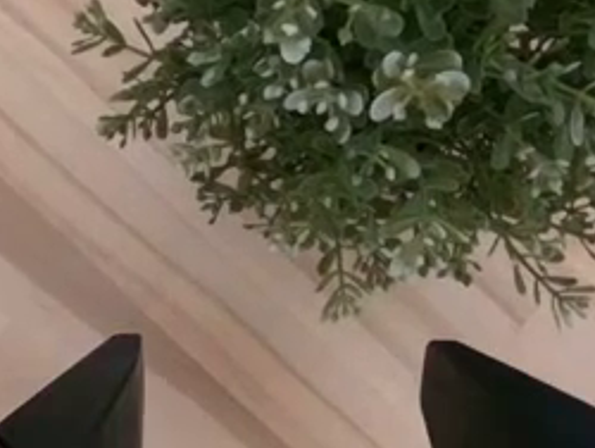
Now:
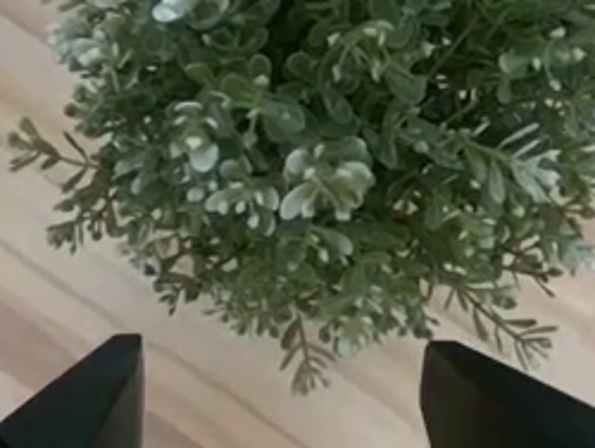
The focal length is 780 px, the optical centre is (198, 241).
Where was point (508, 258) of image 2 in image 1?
[559, 215]
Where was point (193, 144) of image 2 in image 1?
[289, 31]
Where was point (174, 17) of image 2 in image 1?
out of view
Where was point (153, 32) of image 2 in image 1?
out of view
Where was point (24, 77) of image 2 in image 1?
out of view
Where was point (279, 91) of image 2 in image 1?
out of view
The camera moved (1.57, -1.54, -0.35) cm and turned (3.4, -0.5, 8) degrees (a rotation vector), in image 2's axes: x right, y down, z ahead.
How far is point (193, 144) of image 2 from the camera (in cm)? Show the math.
Same point in image 1: (289, 31)
Lens distortion: small
Without the rotation = (289, 31) rotated by (-3.4, 0.5, -8) degrees = (268, 69)
Disparity in x = 268 - 193 = 75 px
Pixels from centre = 268 - 198 = 70 px
Depth = (focal length × move right - pixels from centre × move ahead) / disparity = (780 × 1.57 - 70 × (-0.35)) / 75 = (1224.6 - (-24.5)) / 75 = 1249.1 / 75 = 16.7 cm
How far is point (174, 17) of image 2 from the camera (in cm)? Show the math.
Same point in image 1: out of view, so can't triangulate
Estimated depth ≈ 17.8 cm
